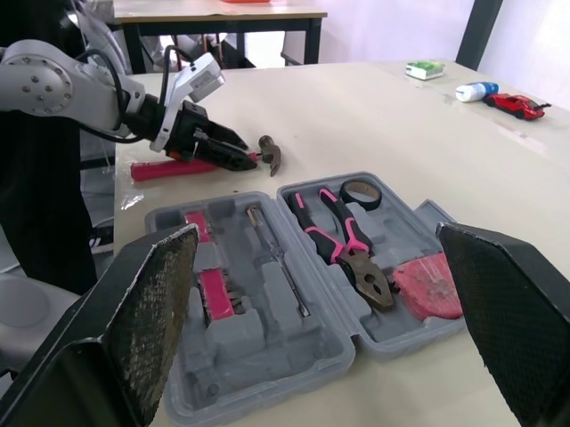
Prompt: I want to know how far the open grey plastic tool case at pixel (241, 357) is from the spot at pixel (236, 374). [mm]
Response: 12 millimeters

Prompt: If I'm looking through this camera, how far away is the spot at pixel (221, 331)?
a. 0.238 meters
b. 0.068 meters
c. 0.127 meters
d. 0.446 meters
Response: a

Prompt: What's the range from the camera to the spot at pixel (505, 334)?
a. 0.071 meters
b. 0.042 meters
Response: a

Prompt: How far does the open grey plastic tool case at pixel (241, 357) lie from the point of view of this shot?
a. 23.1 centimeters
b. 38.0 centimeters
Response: a

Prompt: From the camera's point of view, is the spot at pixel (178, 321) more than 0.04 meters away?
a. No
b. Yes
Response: b

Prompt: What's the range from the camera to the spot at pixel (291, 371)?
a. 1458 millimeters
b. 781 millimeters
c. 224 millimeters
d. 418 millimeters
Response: c

